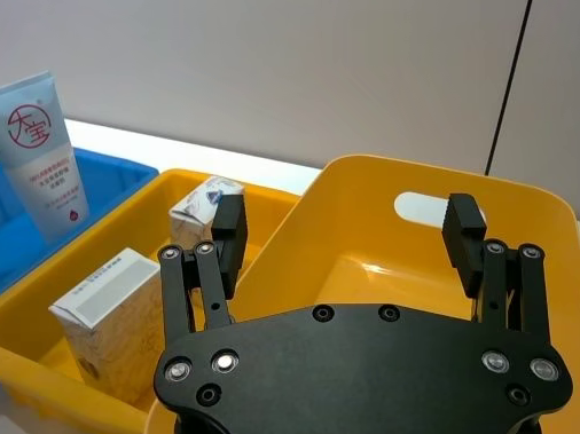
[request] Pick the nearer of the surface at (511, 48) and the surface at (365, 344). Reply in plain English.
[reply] The closer one is the surface at (365, 344).
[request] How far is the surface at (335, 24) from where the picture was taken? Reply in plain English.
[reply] 45.7 centimetres or so.
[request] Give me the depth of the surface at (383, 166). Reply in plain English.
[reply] 38.2 centimetres, roughly.
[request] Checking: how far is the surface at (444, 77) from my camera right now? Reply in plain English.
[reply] Close to 43.8 centimetres.
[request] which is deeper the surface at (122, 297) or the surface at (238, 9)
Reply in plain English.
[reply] the surface at (238, 9)
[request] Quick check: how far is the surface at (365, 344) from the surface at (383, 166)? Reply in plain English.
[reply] Roughly 28.4 centimetres in a straight line.
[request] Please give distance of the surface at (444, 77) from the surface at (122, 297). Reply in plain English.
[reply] It's about 35.5 centimetres.
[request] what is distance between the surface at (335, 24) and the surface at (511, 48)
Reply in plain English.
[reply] It's about 17.5 centimetres.
